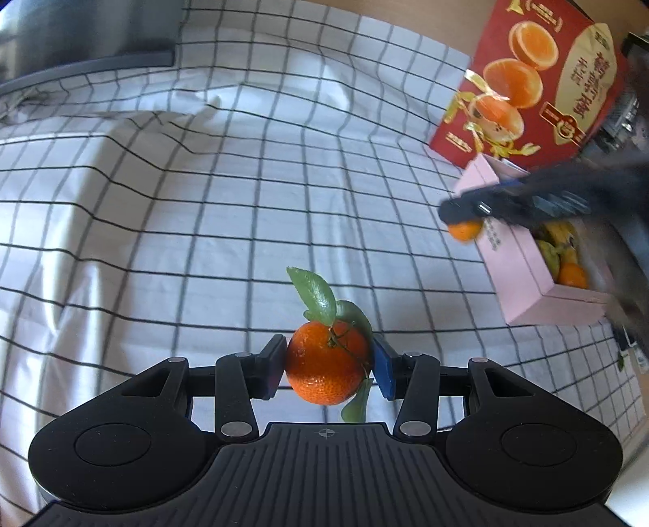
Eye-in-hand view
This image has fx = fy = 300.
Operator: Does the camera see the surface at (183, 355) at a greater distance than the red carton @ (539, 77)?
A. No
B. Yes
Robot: A
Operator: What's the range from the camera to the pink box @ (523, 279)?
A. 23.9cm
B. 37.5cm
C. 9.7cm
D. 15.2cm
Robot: A
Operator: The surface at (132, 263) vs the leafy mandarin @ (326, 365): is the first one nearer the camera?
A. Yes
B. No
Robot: B
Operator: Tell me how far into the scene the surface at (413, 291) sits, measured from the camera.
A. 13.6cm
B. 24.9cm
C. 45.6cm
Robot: B
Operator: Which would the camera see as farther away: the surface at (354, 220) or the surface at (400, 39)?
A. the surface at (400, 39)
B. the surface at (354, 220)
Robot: A
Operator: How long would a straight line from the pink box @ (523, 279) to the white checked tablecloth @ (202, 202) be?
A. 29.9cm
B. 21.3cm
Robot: A
